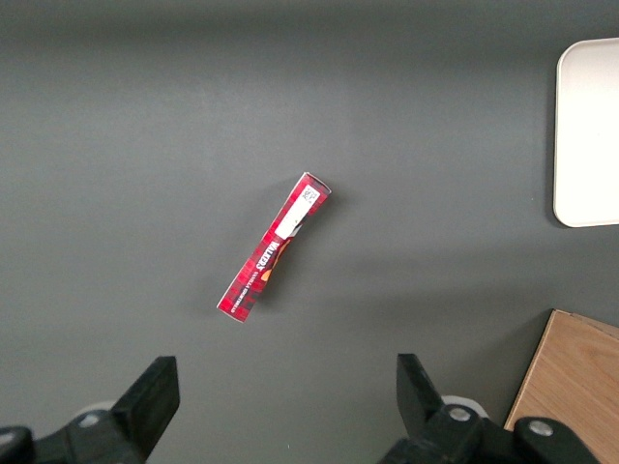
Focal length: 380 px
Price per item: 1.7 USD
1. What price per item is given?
The price given is 1.7 USD per item.
2. Which is at less depth: point 303,192 or point 273,275?
point 303,192
3. Between the red snack box located at 273,247 and point 351,235, what's the distance? Measure in cm.
approximately 13.3 centimetres
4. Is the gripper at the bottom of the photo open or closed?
The gripper is open.
5. What depth does the camera see the red snack box located at 273,247 at? Measure in cm.
approximately 49.2 centimetres
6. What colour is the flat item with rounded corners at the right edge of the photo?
It is white.
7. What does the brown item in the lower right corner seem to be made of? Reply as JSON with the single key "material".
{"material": "wood"}
